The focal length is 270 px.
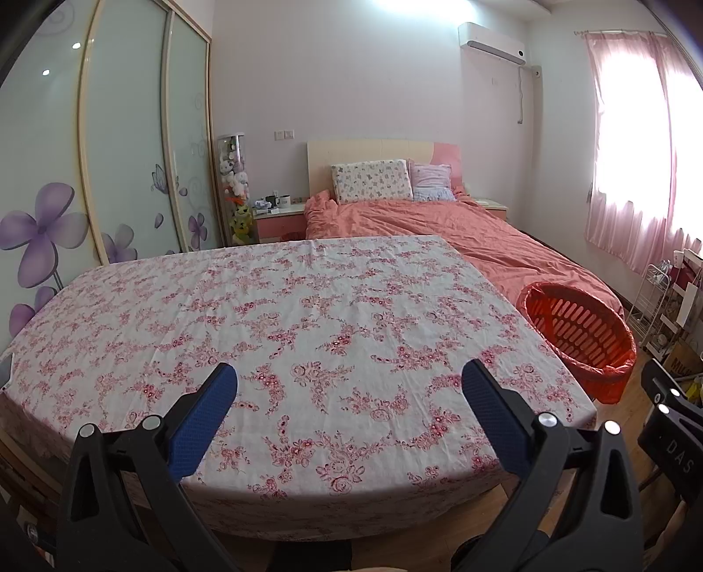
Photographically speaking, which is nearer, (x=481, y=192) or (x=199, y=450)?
(x=199, y=450)

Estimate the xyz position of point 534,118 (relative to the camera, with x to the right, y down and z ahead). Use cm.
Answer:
(224.3, -204.8, 223.5)

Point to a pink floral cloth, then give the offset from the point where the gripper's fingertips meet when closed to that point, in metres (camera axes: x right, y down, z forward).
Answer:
(285, 343), offset (-0.083, 0.038, 0.208)

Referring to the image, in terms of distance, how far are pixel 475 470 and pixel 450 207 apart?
2158 millimetres

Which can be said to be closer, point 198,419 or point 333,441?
point 198,419

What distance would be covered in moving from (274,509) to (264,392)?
128mm

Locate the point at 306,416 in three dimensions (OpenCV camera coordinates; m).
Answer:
(-0.044, 0.126, 0.244)

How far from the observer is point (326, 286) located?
467 millimetres

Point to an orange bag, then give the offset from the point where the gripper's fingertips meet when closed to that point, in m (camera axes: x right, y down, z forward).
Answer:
[580,335], offset (0.530, 0.075, 0.319)

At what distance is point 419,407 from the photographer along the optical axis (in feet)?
0.82

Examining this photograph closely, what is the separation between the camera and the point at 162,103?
110.3 centimetres

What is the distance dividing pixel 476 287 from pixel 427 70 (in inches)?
104.69

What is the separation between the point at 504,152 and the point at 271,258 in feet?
10.06

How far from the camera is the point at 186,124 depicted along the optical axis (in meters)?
1.48

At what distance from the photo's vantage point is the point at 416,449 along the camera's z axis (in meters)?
0.21

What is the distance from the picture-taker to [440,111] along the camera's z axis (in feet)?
7.15

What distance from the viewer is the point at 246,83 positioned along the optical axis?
1.81 meters

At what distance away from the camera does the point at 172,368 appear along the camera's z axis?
288 mm

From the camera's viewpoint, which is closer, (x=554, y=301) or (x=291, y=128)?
(x=554, y=301)
